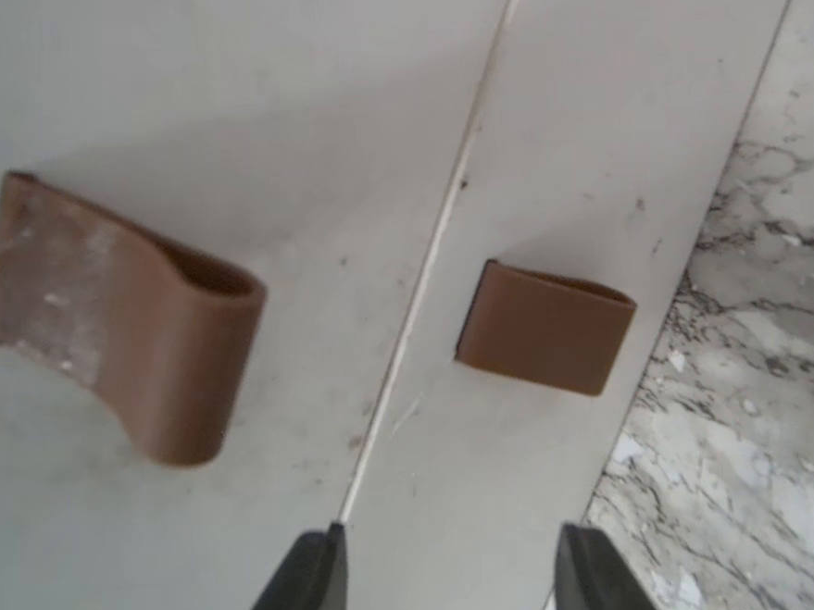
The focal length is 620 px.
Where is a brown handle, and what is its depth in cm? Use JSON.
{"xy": [548, 327], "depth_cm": 12.5}
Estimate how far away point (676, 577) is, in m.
0.14
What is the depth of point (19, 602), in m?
0.09
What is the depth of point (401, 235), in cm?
10.4
